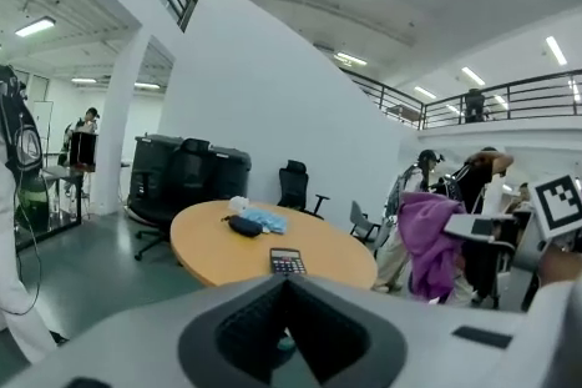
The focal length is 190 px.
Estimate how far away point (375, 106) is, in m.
2.89
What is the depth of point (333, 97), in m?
2.77
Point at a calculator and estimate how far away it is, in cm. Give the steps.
Location: (286, 262)
Opposite edges: (269, 260), (302, 260)
Size in pixels = 302 − 269 = 33 px
Real size ≈ 11.3 cm
Distance from the camera = focal length × real size ÷ size in pixels = 190 × 11.3 ÷ 33 = 65.1 cm
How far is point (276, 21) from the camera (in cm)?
247.8
